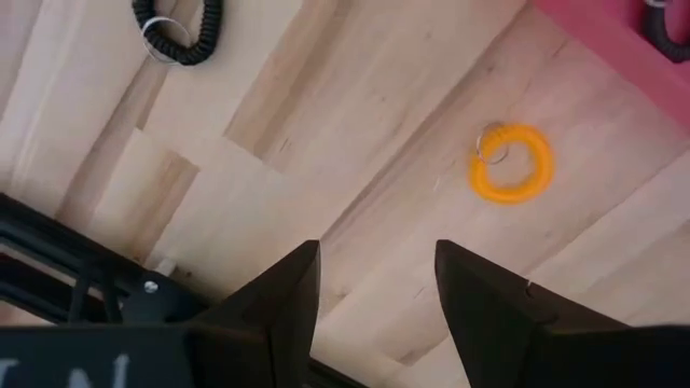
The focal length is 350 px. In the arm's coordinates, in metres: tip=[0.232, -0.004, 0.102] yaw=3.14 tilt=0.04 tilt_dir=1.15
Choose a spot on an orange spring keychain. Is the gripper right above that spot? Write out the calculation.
Orange spring keychain: pixel (507, 134)
Spot straight below the gripper: (367, 155)
Error right in the picture ≈ 0.082 m
Error up in the picture ≈ 0.015 m
Picture right, in the arm's axes = (cos(yaw), sin(yaw)) = (cos(3.14), sin(3.14)) = (-1.000, 0.002)
Picture up, in the arm's axes = (-sin(yaw), cos(yaw)) = (-0.002, -1.000)
Move = error right × picture right + error up × picture up = 0.082 × (-1.000, 0.002) + 0.015 × (-0.002, -1.000) = (-0.082, -0.015) m
New position = tip + move = (0.232, -0.004) + (-0.082, -0.015) = (0.150, -0.019) m
Length of the move = √((-0.082)² + (-0.015)²) = 0.083 m
Lined up (within 0.02 m)? 0.083 ≥ 0.02, so no
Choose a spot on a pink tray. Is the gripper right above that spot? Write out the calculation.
Pink tray: pixel (602, 22)
Spot straight below the gripper: (367, 155)
Error right in the picture ≈ 0.123 m
Error up in the picture ≈ 0.075 m
Picture right, in the arm's axes = (cos(yaw), sin(yaw)) = (cos(3.14), sin(3.14)) = (-1.000, 0.002)
Picture up, in the arm's axes = (-sin(yaw), cos(yaw)) = (-0.002, -1.000)
Move = error right × picture right + error up × picture up = 0.123 × (-1.000, 0.002) + 0.075 × (-0.002, -1.000) = (-0.123, -0.075) m
New position = tip + move = (0.232, -0.004) + (-0.123, -0.075) = (0.109, -0.079) m
Length of the move = √((-0.123)² + (-0.075)²) = 0.144 m
Lined up (within 0.02 m)? 0.144 ≥ 0.02, so no
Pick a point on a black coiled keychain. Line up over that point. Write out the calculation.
Black coiled keychain: pixel (190, 55)
Spot straight below the gripper: (367, 155)
Error right in the picture ≈ -0.098 m
Error up in the picture ≈ 0.061 m
Picture right, in the arm's axes = (cos(yaw), sin(yaw)) = (cos(3.14), sin(3.14)) = (-1.000, 0.002)
Picture up, in the arm's axes = (-sin(yaw), cos(yaw)) = (-0.002, -1.000)
Move = error right × picture right + error up × picture up = -0.098 × (-1.000, 0.002) + 0.061 × (-0.002, -1.000) = (0.098, -0.061) m
New position = tip + move = (0.232, -0.004) + (0.098, -0.061) = (0.330, -0.065) m
Length of the move = √(0.098² + (-0.061)²) = 0.115 m
Lined up to begin with (within 0.02 m)? 0.115 ≥ 0.02, so no
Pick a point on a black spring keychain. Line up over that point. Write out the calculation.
Black spring keychain: pixel (650, 21)
Spot straight below the gripper: (367, 155)
Error right in the picture ≈ 0.142 m
Error up in the picture ≈ 0.075 m
Picture right, in the arm's axes = (cos(yaw), sin(yaw)) = (cos(3.14), sin(3.14)) = (-1.000, 0.002)
Picture up, in the arm's axes = (-sin(yaw), cos(yaw)) = (-0.002, -1.000)
Move = error right × picture right + error up × picture up = 0.142 × (-1.000, 0.002) + 0.075 × (-0.002, -1.000) = (-0.142, -0.075) m
New position = tip + move = (0.232, -0.004) + (-0.142, -0.075) = (0.090, -0.079) m
Length of the move = √((-0.142)² + (-0.075)²) = 0.161 m
Lined up to begin with (within 0.02 m)? 0.161 ≥ 0.02, so no
